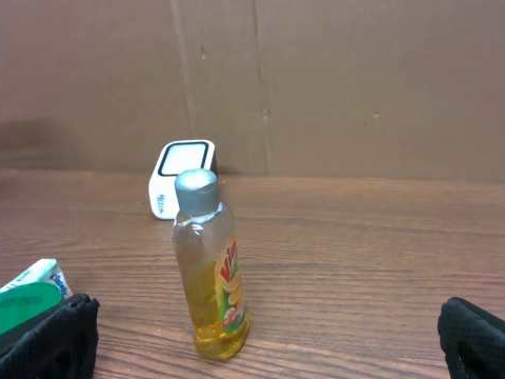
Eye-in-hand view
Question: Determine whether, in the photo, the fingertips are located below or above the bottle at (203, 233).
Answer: below

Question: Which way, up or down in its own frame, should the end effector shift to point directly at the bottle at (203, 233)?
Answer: down

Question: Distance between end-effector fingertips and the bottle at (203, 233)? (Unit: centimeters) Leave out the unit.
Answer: 16.3

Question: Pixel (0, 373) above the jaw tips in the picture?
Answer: no

